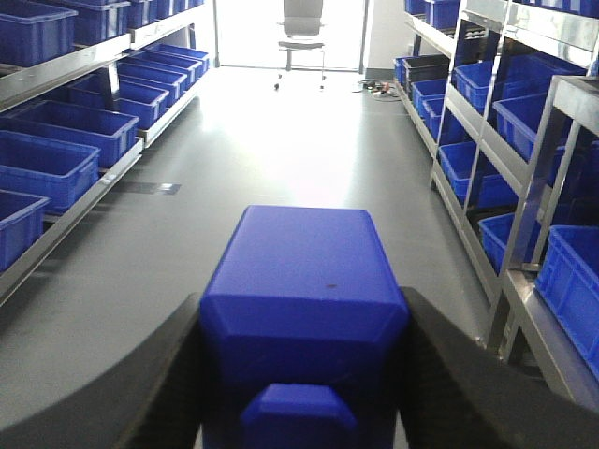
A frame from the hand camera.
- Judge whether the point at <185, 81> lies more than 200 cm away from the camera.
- yes
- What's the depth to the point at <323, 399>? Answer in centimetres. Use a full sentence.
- The point at <323, 399> lies at roughly 9 cm from the camera.
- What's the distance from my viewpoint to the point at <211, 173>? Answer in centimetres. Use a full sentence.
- The camera is separated from the point at <211, 173> by 271 cm.
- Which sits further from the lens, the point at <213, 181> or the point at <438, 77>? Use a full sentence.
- From the camera's viewpoint, the farther of the point at <438, 77> and the point at <213, 181> is the point at <438, 77>.
